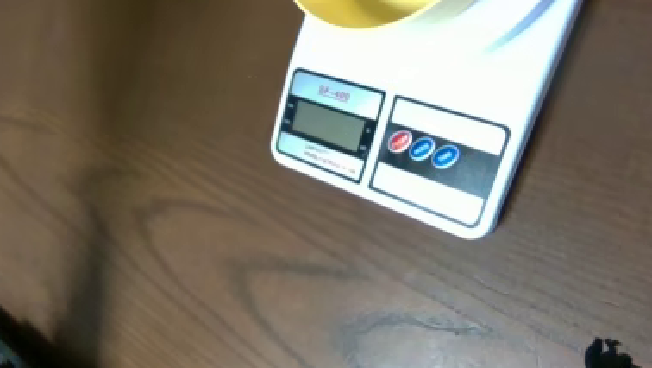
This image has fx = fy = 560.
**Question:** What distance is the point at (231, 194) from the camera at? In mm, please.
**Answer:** Roughly 407 millimetres.

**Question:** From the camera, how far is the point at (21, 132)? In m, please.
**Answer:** Roughly 0.558 metres.

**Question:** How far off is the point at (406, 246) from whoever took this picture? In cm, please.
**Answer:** Roughly 33.5 centimetres.

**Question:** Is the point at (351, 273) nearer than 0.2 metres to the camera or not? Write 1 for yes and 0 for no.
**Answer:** 0

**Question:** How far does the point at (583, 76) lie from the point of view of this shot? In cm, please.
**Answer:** Roughly 29.5 centimetres.

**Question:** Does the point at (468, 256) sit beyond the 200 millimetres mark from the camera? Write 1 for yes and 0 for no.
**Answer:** 1

